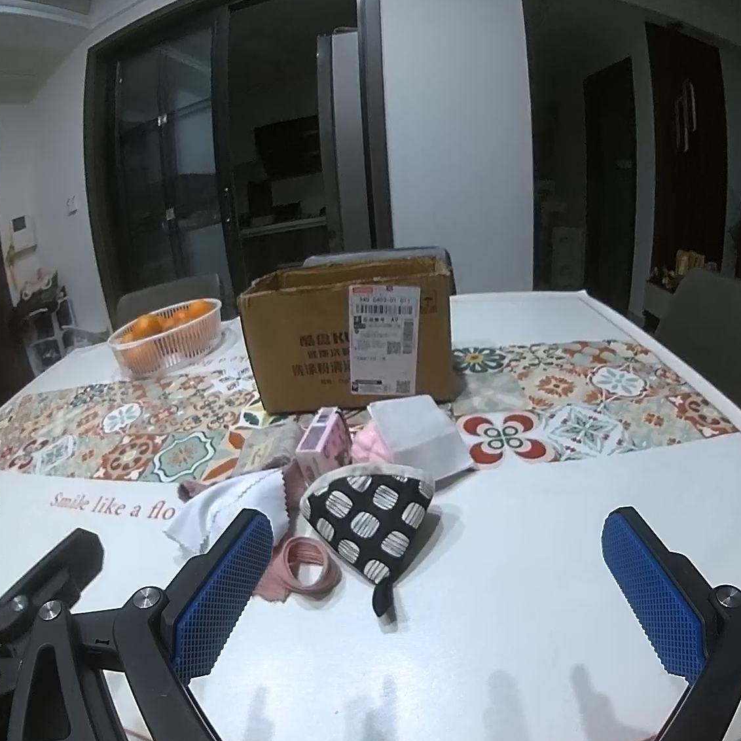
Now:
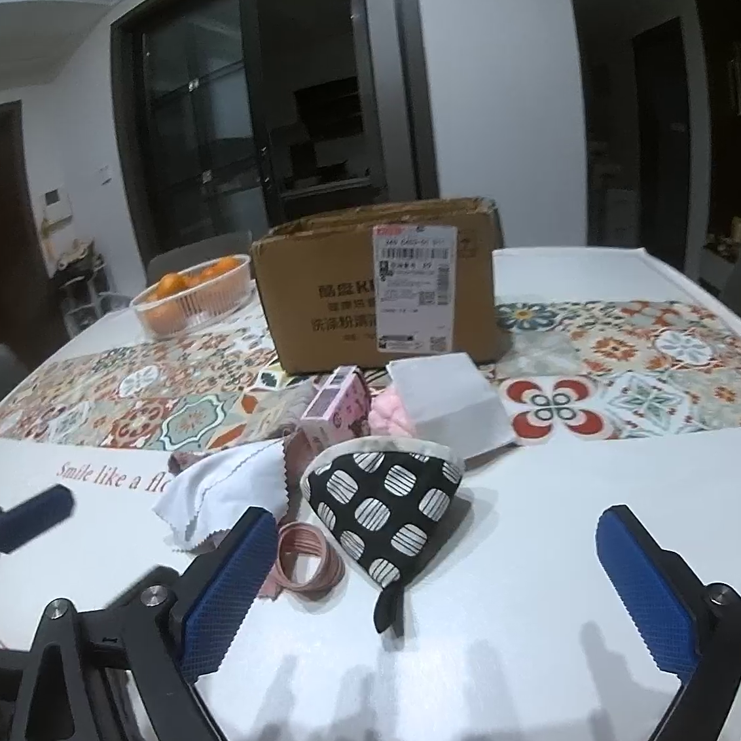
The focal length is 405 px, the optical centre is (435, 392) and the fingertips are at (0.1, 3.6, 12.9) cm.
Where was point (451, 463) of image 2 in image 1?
[425, 482]
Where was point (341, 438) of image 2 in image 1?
[331, 467]
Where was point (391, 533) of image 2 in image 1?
[381, 539]
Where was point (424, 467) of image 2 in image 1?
[404, 486]
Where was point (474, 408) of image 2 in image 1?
[439, 439]
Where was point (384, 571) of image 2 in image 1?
[377, 569]
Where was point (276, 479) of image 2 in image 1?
[278, 502]
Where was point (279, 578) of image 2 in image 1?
[288, 581]
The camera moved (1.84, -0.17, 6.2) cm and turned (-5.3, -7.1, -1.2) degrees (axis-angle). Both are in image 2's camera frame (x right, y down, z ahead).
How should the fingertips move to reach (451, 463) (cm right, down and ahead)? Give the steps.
Same point in image 1: (425, 482)
Lens distortion: small
Without the rotation = (425, 482) rotated by (5.3, 7.1, 1.2) degrees = (474, 444)
Disparity in x = 474 − 451 = 23 px
Pixels from centre = 474 − 435 = 39 px
Depth = (focal length × move right − pixels from centre × move ahead) ÷ disparity = (405 × 1.84 − 39 × 6.2) ÷ 23 = (745.2 − 241.8) ÷ 23 = 503.4 ÷ 23 = 21.9 cm
Right of the camera = (x − centre x) × depth ÷ focal length = (451 − 435) × 21.9 ÷ 405 = 0.9 cm
Down from the camera = (y − centre y) × depth ÷ focal length = (463 − 392) × 21.9 ÷ 405 = 3.8 cm
From the fingertips = (right, down, depth) − fingertips = (0.9, 3.8, 21.9) − (0.1, 3.6, 12.9) = (0.8, 0.2, 9.0) cm
Is that point where the fingertips would close? no
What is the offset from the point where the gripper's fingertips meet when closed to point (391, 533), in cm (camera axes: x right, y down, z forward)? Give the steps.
Same point in image 1: (381, 539)
Lens distortion: small
Without the rotation = (381, 539) rotated by (5.3, 7.1, 1.2) degrees = (430, 496)
Disparity in x = 430 − 391 = 39 px
Pixels from centre = 430 − 435 = -5 px
Depth = (focal length × move right − pixels from centre × move ahead) ÷ disparity = (405 × 1.84 − (-5) × 6.2) ÷ 39 = (745.2 − (-31)) ÷ 39 = 776.2 ÷ 39 = 19.9 cm
Right of the camera ≈ -2.3 cm
Down from the camera ≈ 7.2 cm
From the fingertips = (right, down, depth) − fingertips = (-2.3, 7.2, 19.9) − (0.1, 3.6, 12.9) = (-2.4, 3.6, 7.0) cm
Is that point where the fingertips would close? no
